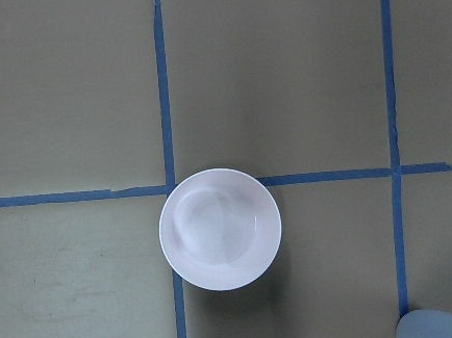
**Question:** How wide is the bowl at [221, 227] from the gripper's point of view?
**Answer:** ~4.7 in.

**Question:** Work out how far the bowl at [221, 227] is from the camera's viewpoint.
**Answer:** ~20.2 in.

